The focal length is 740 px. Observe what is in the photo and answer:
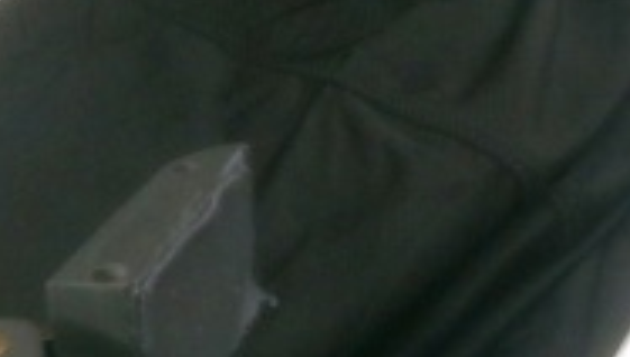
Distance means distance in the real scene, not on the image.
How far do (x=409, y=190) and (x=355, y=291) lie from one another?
25 millimetres

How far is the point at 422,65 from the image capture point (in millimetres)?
175

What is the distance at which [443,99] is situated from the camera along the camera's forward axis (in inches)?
6.63

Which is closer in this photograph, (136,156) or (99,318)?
(99,318)

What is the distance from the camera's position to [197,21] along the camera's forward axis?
20.6 cm

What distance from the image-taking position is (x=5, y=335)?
0.236ft

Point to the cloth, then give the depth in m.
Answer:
(392, 106), 0.171 m

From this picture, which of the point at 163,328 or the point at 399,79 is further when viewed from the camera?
the point at 399,79

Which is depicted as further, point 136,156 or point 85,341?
point 136,156

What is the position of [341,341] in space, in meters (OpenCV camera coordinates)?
(0.006, 0.033, 0.151)

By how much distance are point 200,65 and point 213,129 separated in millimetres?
22

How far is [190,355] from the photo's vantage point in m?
0.082

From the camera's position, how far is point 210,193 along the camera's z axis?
0.090 m

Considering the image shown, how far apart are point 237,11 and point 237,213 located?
118 mm

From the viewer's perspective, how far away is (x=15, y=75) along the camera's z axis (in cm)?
21.3

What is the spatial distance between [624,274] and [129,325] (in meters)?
0.112

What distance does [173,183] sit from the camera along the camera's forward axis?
9.3 cm

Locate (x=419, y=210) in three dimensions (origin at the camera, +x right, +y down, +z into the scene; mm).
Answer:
(23, 7, 159)
